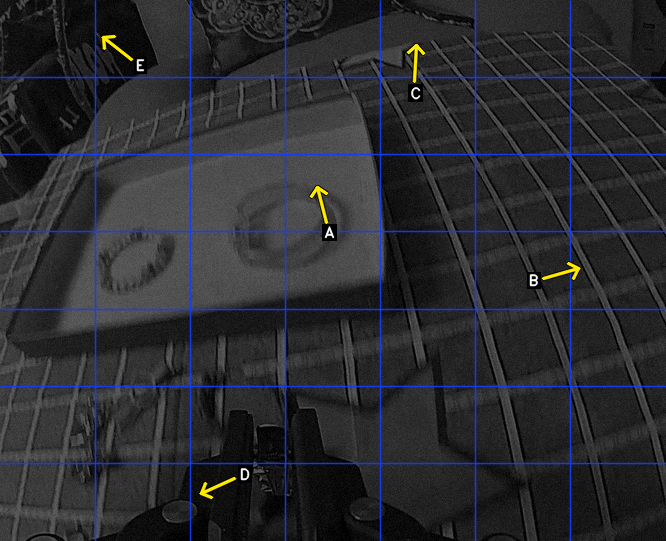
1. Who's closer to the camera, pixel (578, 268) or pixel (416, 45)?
pixel (578, 268)
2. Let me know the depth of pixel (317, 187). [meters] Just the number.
0.345
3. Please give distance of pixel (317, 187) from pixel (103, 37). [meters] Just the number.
1.182
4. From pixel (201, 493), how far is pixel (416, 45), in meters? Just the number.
0.525
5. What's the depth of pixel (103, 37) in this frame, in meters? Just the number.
1.086
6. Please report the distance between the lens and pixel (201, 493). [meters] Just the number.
0.077
